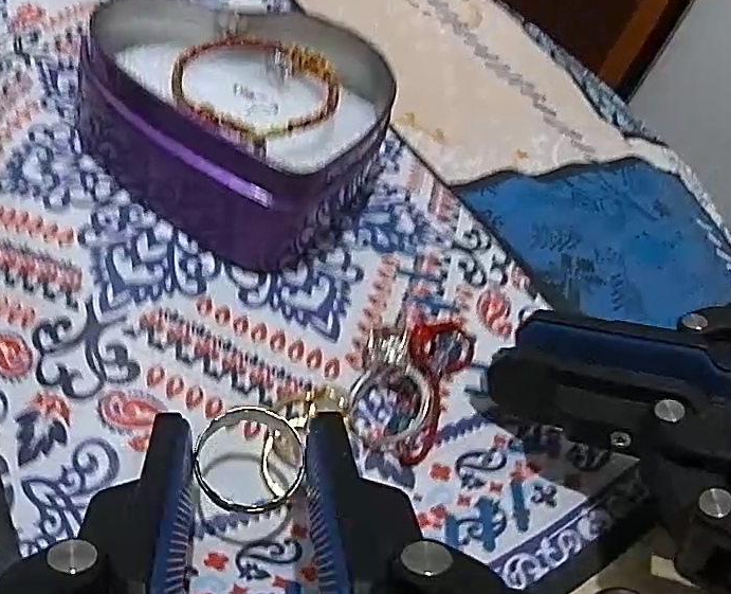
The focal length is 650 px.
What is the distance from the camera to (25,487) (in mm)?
124

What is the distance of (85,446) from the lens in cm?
13.1

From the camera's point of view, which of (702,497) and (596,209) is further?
(596,209)

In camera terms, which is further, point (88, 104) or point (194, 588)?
point (88, 104)

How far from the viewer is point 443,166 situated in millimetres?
248

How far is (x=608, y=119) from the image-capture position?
1.162ft

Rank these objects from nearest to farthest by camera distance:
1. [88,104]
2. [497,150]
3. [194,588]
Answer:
[194,588] < [88,104] < [497,150]

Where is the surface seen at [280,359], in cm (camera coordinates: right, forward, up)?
(-2.1, 15.9, -1.5)

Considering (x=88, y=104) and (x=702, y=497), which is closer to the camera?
(x=702, y=497)

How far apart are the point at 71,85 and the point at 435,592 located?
0.19 meters

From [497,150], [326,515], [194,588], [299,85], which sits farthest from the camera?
[497,150]

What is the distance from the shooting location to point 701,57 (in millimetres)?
1047

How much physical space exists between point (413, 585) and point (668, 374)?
9.8cm

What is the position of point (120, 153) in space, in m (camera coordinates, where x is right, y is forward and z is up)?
(-0.066, 0.166, 0.040)

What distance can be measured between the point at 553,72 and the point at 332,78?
19.9cm

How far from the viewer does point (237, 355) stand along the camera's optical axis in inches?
6.11

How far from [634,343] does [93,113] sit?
6.13 inches

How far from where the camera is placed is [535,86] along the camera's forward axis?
0.33 meters

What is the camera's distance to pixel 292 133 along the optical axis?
0.18 meters

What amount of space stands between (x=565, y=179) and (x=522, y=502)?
16.2 centimetres

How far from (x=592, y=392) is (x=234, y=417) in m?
0.08

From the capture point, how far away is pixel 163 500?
9.0 centimetres

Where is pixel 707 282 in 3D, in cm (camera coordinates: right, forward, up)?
(14.3, 24.4, 0.5)
